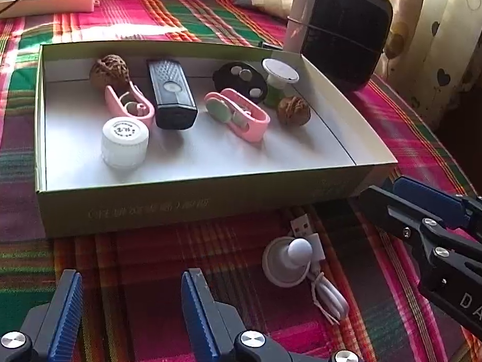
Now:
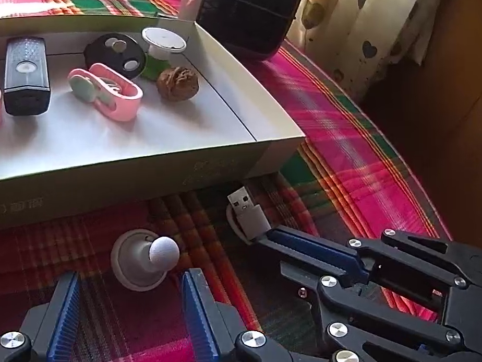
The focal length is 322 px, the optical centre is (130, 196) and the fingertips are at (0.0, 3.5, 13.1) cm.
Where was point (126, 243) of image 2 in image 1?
[277, 243]
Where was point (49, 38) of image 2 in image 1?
[183, 62]
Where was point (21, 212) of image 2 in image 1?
[188, 209]
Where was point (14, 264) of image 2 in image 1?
[177, 254]
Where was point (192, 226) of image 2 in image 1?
[315, 233]
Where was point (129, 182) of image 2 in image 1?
[264, 193]
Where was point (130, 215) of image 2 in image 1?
[266, 220]
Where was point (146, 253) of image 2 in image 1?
[290, 249]
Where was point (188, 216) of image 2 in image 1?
[311, 225]
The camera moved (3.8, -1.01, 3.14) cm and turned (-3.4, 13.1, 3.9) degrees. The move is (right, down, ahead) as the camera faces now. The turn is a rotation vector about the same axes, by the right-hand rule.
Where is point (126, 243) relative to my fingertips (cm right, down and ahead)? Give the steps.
In image 1: (277, 243)
Lens distortion: too large to triangulate
Estimated depth ≈ 13.0 cm
Right of the camera = (x − centre x) × depth / focal length = (126 − 130) × 13.0 / 322 = -0.2 cm
Down from the camera = (y − centre y) × depth / focal length = (243 − 196) × 13.0 / 322 = 1.9 cm
Offset = (right, down, depth) − fingertips = (-0.2, 1.9, 13.0) − (0.0, 3.5, 13.1) = (-0.2, -1.6, -0.1) cm
Would closing now pinch that exact spot? maybe
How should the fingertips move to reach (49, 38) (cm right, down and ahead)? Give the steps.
In image 1: (183, 62)
Lens distortion: too large to triangulate
Estimated depth ≈ 21.3 cm
Right of the camera ≈ -6.0 cm
Down from the camera ≈ -11.7 cm
Offset = (right, down, depth) − fingertips = (-6.0, -11.7, 21.3) − (0.0, 3.5, 13.1) = (-6.0, -15.2, 8.2) cm
Would closing now pinch that exact spot? no
